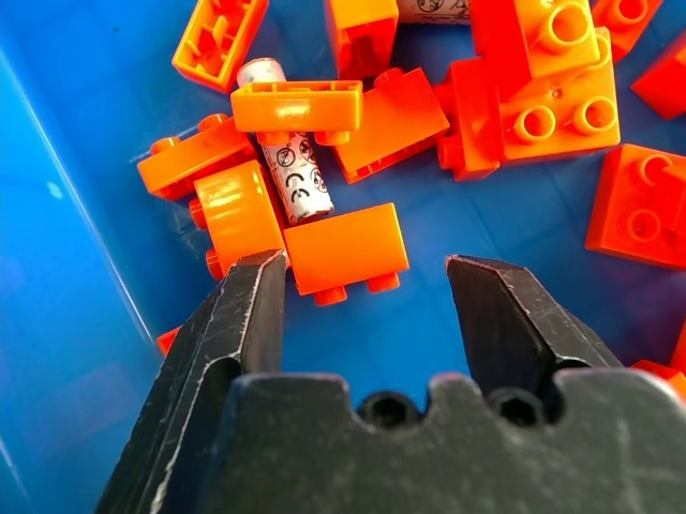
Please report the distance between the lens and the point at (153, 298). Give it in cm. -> 12.2 cm.
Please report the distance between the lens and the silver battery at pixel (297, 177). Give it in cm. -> 11.3 cm.
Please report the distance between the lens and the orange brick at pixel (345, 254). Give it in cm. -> 11.0 cm.
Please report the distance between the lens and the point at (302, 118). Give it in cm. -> 10.2 cm.
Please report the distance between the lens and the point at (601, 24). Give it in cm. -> 11.8 cm.
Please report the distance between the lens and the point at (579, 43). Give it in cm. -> 8.9 cm.
